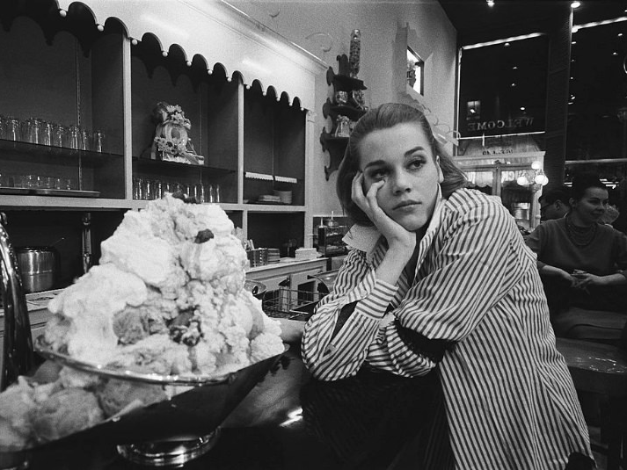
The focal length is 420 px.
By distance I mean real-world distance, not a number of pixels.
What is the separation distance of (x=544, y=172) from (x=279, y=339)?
27.8 ft

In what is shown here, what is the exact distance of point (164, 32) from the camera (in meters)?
2.49

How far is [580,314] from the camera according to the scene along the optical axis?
2774 millimetres

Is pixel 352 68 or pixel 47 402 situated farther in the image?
pixel 352 68

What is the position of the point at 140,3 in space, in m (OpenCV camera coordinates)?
(-0.96, -1.28, 2.32)

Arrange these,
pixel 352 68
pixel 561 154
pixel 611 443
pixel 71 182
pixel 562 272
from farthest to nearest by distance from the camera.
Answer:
pixel 561 154 > pixel 352 68 > pixel 562 272 > pixel 71 182 > pixel 611 443

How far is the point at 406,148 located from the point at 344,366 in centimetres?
59

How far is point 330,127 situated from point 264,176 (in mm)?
1486

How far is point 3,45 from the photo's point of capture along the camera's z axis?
7.04 ft

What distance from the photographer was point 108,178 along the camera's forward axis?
243cm

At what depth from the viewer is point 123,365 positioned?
1.76 ft

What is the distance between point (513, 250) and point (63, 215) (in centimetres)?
239

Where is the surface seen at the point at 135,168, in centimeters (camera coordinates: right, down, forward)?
(-119, -45, 281)

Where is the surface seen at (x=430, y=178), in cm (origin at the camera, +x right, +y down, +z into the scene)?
(32, -15, 115)

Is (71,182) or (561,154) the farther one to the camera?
(561,154)

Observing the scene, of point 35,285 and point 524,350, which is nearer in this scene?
point 524,350

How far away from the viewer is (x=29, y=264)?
78.5 inches

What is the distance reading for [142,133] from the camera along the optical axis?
2936 mm

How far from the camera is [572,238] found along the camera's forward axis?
306cm

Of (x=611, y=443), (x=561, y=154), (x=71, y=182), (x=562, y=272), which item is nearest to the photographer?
(x=611, y=443)

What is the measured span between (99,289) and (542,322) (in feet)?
3.50

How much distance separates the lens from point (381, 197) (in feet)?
3.88

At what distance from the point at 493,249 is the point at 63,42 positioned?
258 cm
